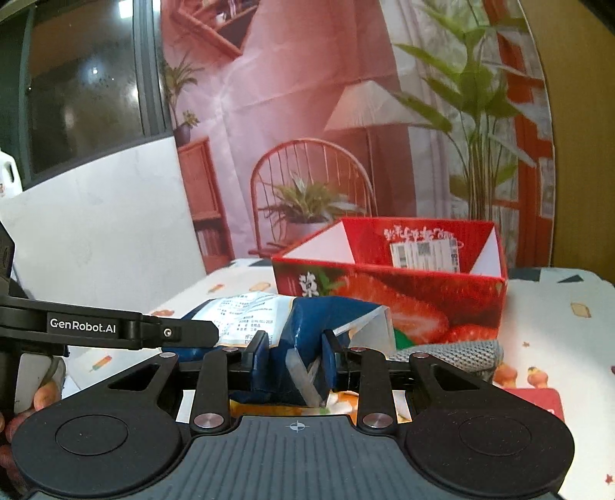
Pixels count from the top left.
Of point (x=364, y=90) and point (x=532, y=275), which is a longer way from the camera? Point (x=364, y=90), it's more distant.
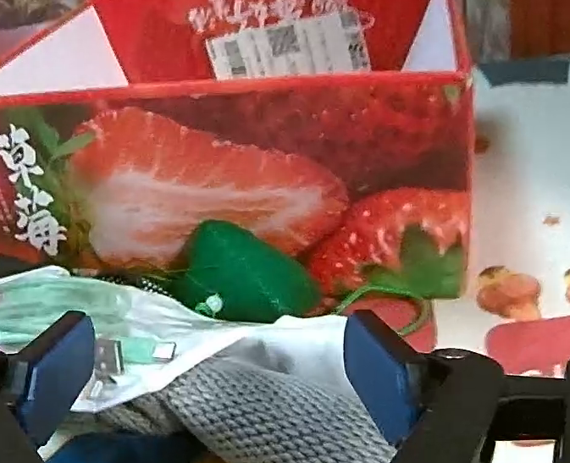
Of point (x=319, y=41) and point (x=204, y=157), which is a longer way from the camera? Point (x=319, y=41), it's more distant.
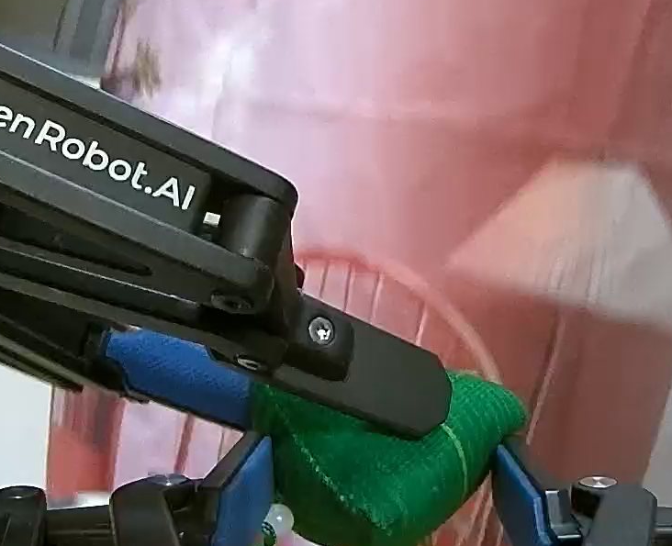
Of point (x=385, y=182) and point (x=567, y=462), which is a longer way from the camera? Point (x=385, y=182), it's more distant.
